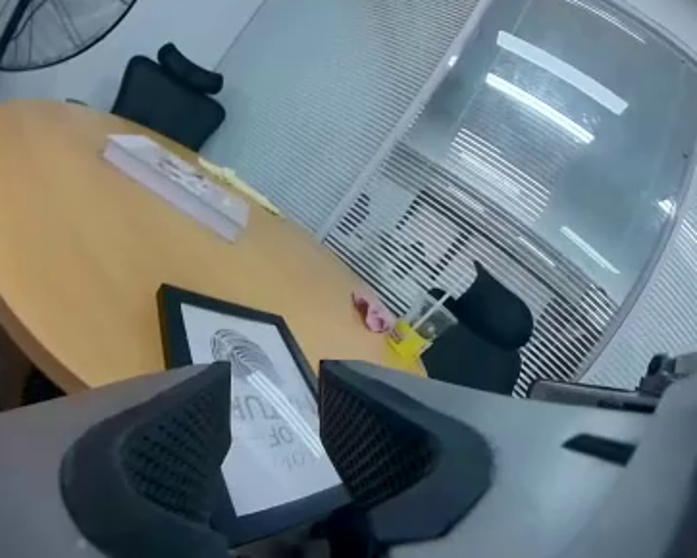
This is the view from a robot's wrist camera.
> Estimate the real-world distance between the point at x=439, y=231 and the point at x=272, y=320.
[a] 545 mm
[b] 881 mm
[b] 881 mm
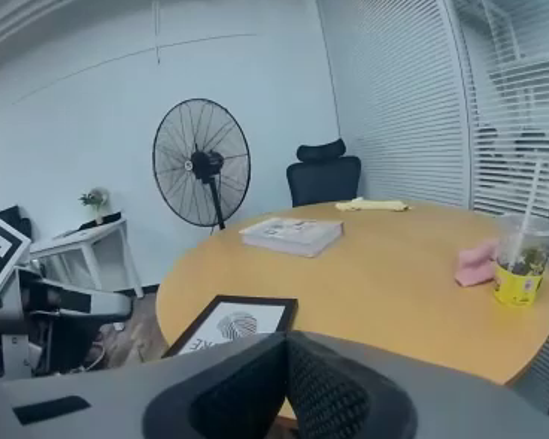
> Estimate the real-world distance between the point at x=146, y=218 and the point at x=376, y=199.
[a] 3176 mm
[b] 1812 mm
[b] 1812 mm
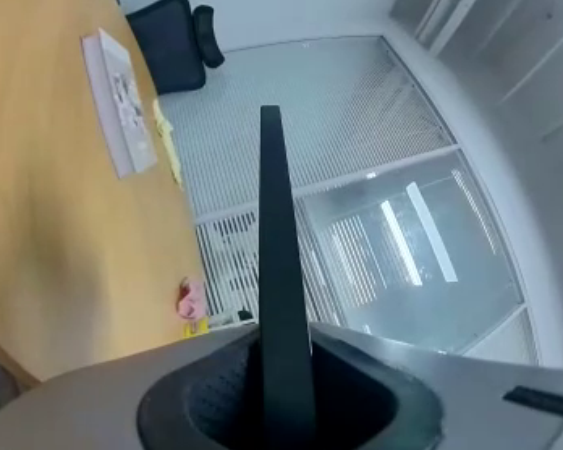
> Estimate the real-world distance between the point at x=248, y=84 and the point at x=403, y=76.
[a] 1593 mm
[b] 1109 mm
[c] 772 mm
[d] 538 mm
[b] 1109 mm
